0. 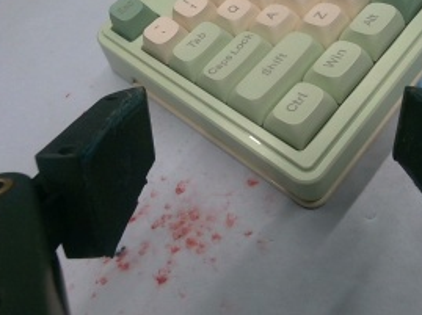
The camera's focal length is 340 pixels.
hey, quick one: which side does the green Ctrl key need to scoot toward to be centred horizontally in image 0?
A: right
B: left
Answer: B: left
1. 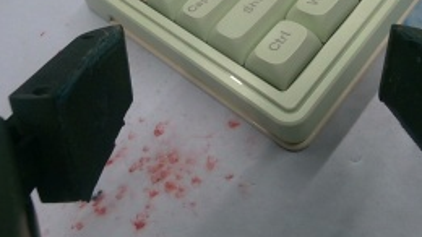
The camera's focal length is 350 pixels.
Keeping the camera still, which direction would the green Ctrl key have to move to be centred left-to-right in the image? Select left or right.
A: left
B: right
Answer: A: left
